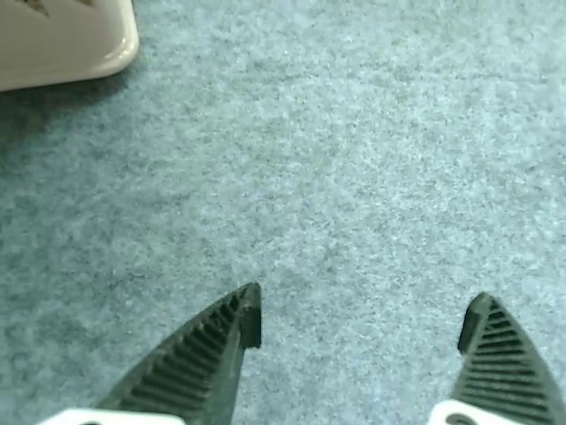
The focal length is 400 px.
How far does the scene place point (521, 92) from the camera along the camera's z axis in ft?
0.668

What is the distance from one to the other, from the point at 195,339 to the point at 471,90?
17.8 cm

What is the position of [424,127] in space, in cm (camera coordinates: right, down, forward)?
(6.2, -4.1, 18.9)

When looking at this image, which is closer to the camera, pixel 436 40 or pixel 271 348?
pixel 271 348

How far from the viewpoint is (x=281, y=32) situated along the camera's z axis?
0.196 meters

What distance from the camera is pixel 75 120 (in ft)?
0.550

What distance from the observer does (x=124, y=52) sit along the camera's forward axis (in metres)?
0.174

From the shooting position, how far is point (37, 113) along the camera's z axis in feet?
0.540

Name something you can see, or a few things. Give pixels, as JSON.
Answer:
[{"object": "basket", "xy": [62, 45]}]

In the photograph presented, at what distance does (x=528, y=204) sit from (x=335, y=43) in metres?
0.120

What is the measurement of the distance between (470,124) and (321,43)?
0.083 meters

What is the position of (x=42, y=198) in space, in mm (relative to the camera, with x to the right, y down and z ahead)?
(-98, -5, 155)

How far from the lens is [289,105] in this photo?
0.608 feet

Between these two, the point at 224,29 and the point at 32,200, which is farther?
the point at 224,29

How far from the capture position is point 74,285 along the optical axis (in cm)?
14.9

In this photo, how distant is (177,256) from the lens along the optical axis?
16.0cm

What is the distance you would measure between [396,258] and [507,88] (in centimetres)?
10.9
